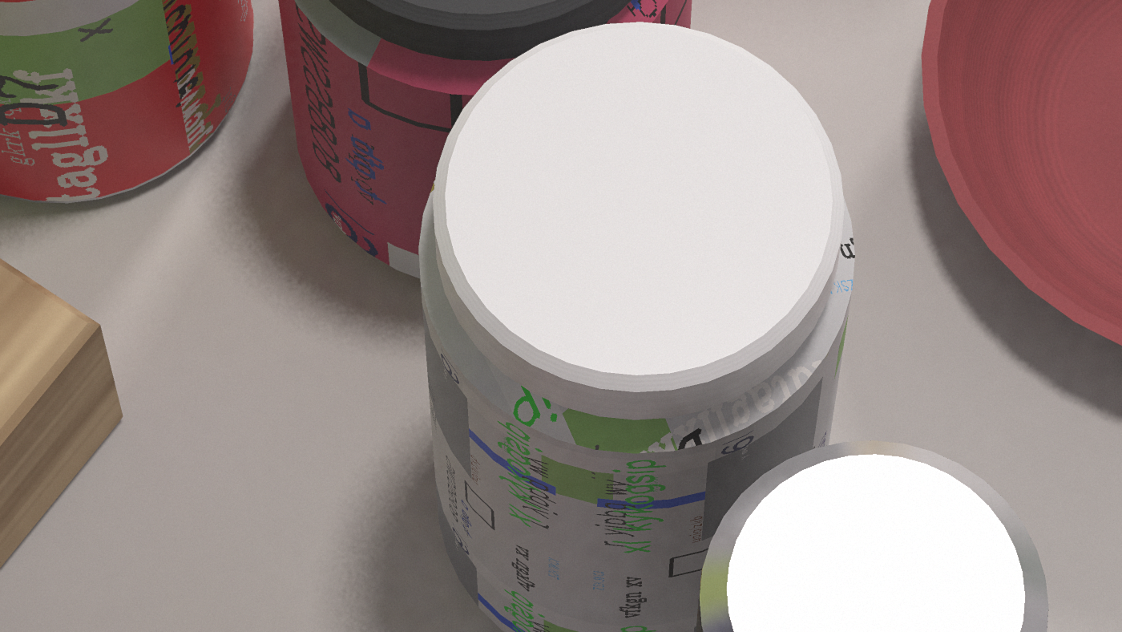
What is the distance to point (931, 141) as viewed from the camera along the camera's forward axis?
2.629ft

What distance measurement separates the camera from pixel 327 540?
2.516 ft

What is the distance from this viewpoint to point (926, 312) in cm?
78.6

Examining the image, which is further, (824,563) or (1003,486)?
(1003,486)

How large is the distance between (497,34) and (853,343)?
4.81 inches

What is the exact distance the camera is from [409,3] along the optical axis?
2.276ft

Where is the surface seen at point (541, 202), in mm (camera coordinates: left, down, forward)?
(3, -18, 650)

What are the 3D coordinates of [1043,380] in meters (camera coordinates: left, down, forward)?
(-0.092, 0.012, 0.780)

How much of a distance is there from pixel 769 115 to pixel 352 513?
0.151 meters

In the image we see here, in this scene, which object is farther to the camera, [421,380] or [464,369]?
[421,380]

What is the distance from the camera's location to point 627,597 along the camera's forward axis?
71.3 cm

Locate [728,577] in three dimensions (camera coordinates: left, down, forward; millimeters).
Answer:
(-25, 39, 620)

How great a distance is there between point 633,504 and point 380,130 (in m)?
0.097

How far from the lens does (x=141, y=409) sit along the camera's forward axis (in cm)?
77.8

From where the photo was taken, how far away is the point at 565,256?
0.646 meters

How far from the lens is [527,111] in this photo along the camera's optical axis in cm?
65.7

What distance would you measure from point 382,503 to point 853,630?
6.77 inches

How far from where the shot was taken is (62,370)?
0.734 meters

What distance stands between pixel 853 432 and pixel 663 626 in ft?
0.227

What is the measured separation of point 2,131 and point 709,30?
0.470ft
